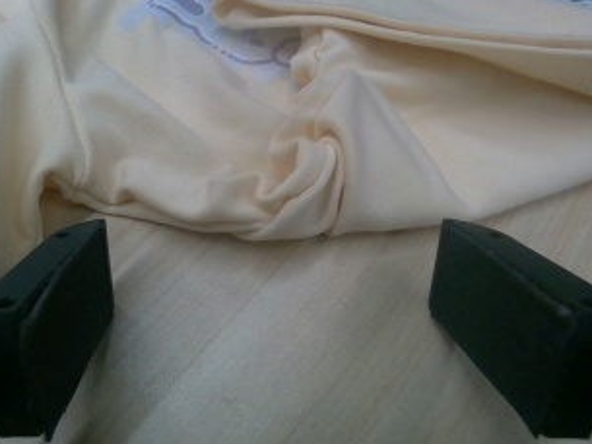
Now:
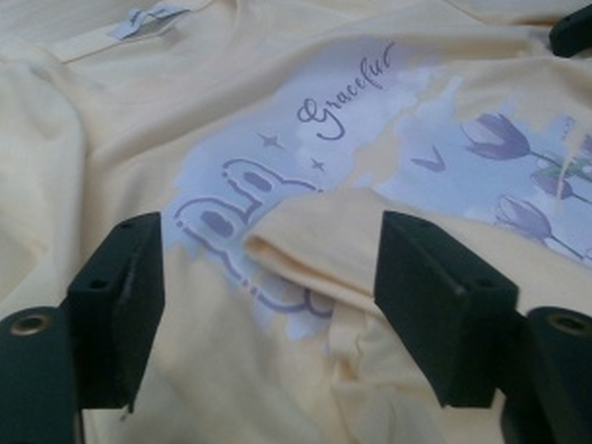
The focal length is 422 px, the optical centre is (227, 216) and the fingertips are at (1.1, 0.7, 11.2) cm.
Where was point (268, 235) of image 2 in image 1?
out of view
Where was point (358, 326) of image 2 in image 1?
[317, 42]
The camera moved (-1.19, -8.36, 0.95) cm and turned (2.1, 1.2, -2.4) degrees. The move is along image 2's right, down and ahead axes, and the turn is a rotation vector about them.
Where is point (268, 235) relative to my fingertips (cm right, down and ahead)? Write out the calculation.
Match in image 1: out of view, so can't triangulate
Estimated depth ≈ 15.0 cm
Right of the camera = (x - centre x) × depth / focal length = (268 - 227) × 15.0 / 422 = 1.5 cm
Down from the camera = (y - centre y) × depth / focal length = (235 - 216) × 15.0 / 422 = 0.7 cm
From the fingertips = (right, down, depth) - fingertips = (1.5, 0.7, 15.0) - (1.1, 0.7, 11.2) = (0.4, 0.0, 3.8) cm
Is that point where the fingertips would close? no
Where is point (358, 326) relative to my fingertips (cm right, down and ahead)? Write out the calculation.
Match in image 1: (317, 42)
Lens distortion: small
Corrected for the turn = (317, 42) rotated by (-2.1, -1.2, 2.4) degrees = (313, 64)
Disparity in y = 64 - 326 = -262 px
Pixels from centre = 64 - 216 = -152 px
Depth = (focal length × move down - pixels from centre × move ahead) / disparity = (422 × (-8.36) - (-152) × 0.95) / (-262) = (-3527.92 - (-144.4)) / (-262) = -3383.52 / (-262) = 12.9 cm
Right of the camera = (x - centre x) × depth / focal length = (358 - 227) × 12.9 / 422 = 4.0 cm
Down from the camera = (y - centre y) × depth / focal length = (326 - 216) × 12.9 / 422 = 3.4 cm
From the fingertips = (right, down, depth) - fingertips = (4.0, 3.4, 12.9) - (1.1, 0.7, 11.2) = (2.9, 2.7, 1.7) cm
Is that point where the fingertips would close? no
